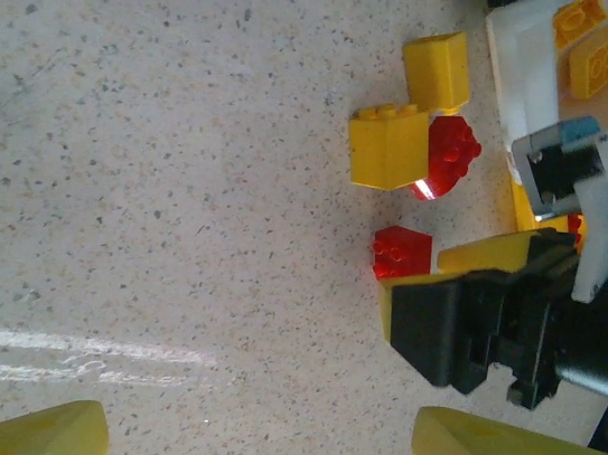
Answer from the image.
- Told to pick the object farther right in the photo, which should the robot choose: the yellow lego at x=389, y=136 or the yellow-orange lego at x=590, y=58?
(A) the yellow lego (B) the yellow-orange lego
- (B) the yellow-orange lego
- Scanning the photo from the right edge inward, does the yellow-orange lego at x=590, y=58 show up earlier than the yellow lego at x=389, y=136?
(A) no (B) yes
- (B) yes
